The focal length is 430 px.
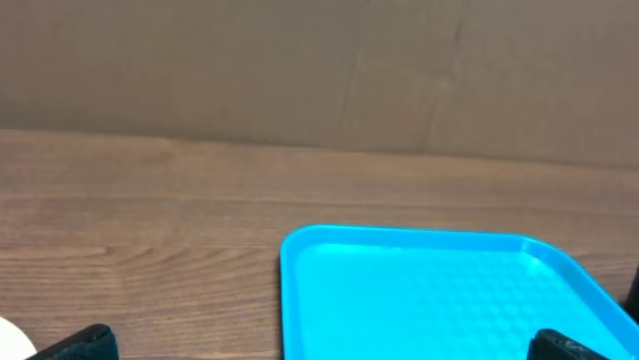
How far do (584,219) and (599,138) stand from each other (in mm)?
253

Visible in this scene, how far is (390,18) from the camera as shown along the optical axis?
56.3cm

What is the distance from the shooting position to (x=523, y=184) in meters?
0.626

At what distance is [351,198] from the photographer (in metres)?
0.510

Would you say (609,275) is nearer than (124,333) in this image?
No

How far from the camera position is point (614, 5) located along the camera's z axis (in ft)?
2.005

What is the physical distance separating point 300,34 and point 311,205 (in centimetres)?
22.8

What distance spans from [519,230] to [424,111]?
23.1cm

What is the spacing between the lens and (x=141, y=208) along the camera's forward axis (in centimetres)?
43.0

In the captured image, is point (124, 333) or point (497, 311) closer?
point (124, 333)

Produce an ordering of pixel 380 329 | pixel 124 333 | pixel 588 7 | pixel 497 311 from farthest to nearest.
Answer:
pixel 588 7 > pixel 497 311 > pixel 380 329 > pixel 124 333

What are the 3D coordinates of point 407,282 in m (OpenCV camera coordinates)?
(0.080, 0.094, 0.383)

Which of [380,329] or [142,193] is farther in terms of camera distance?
[142,193]

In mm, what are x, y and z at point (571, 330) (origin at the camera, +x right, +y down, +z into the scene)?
(218, 130, 356)

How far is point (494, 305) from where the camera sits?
1.217 ft

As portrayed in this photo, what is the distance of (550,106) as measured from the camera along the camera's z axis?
26.66 inches

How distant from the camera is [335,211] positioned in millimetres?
480

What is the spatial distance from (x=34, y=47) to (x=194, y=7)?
0.200 m

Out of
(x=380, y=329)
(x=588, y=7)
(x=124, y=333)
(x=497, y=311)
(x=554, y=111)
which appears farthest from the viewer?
(x=554, y=111)

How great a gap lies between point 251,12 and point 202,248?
12.11 inches

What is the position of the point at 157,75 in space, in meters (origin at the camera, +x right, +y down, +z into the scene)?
(-0.210, -0.135, 0.554)

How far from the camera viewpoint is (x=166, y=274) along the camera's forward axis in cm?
34.9

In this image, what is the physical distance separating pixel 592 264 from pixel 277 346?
0.370m
